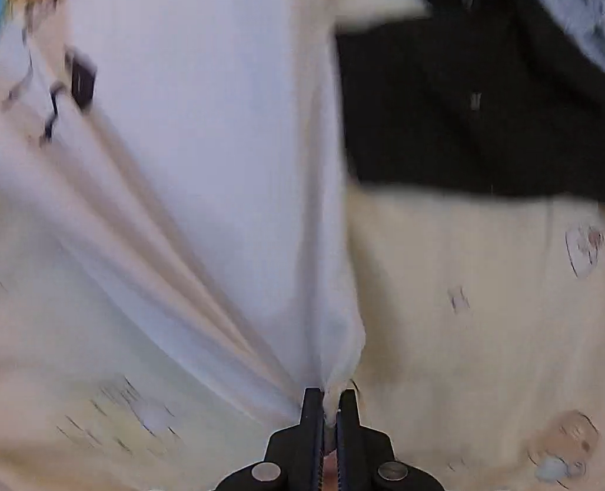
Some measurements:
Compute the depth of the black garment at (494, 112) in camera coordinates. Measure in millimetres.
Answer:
115 millimetres
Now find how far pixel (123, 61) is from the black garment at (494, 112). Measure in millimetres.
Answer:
151 millimetres
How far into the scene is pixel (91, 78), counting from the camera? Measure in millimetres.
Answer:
129 millimetres
